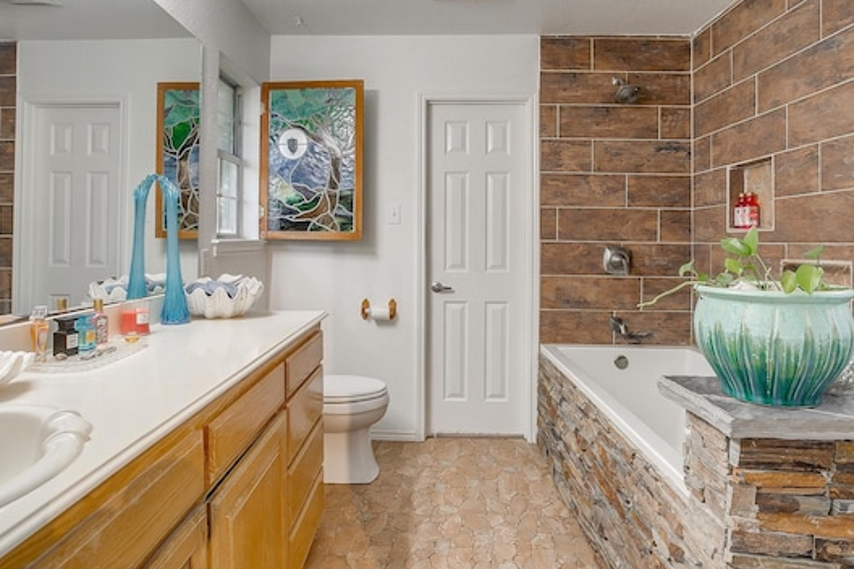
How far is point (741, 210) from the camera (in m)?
2.31
